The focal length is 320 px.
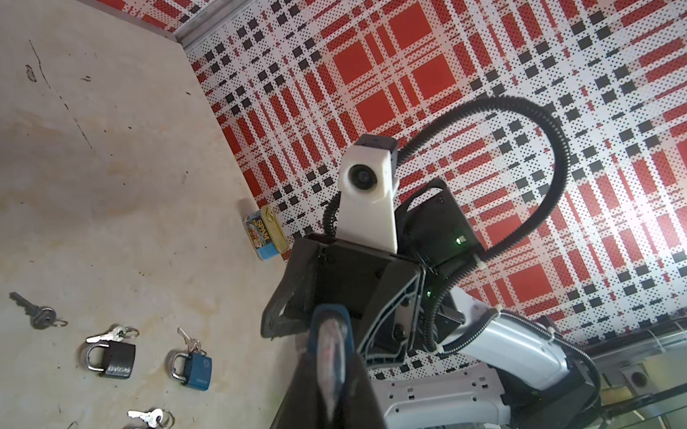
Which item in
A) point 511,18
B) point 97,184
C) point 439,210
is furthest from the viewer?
point 511,18

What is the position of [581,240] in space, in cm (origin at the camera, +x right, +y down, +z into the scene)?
(50.1, 4.9, 71.8)

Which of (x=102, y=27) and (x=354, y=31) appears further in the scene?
(x=354, y=31)

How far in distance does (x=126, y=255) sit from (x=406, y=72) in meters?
0.61

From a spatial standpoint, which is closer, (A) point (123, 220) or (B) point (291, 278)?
(B) point (291, 278)

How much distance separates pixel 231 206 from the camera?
0.65 meters

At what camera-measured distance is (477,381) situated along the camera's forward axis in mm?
501

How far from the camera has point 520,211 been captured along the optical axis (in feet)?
2.38

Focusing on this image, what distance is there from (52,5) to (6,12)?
7.7 cm

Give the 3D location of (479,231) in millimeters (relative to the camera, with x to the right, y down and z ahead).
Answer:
(302, 32, 749)

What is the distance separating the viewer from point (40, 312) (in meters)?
0.30

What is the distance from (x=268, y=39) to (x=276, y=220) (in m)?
0.40

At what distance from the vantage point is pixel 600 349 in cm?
74.3

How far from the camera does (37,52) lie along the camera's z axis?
0.38m

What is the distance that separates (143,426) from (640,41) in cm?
96.8

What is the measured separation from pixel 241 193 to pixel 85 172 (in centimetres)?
33.8

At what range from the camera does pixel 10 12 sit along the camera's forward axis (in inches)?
14.50

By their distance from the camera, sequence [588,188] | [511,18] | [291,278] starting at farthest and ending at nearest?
[588,188] → [511,18] → [291,278]

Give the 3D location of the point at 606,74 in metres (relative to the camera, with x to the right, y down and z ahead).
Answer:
(0.511, -0.257, 0.641)

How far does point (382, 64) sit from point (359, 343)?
651 millimetres

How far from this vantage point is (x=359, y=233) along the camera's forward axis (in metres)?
0.26

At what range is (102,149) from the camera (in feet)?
1.38

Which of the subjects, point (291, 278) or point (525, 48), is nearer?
point (291, 278)
